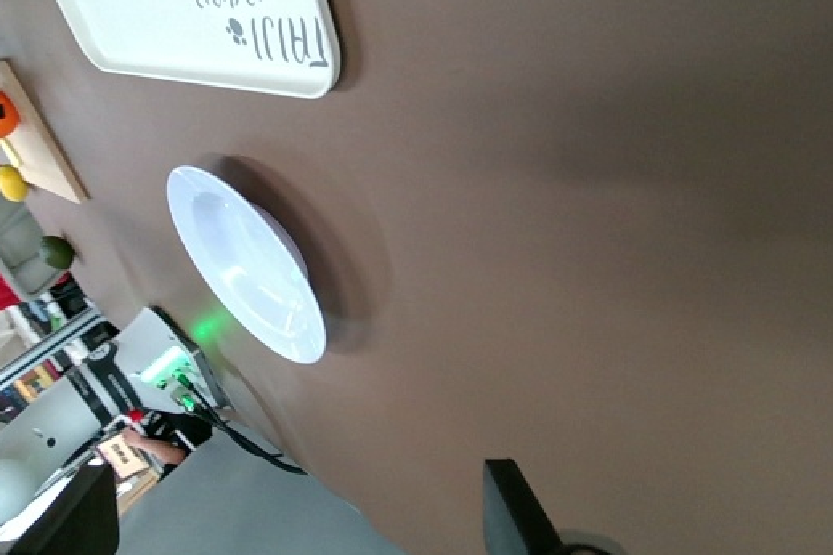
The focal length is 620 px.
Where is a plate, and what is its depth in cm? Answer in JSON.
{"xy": [244, 255], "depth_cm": 62.4}
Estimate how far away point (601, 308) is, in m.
0.328
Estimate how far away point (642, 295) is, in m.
0.304
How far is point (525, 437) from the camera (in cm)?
45.5
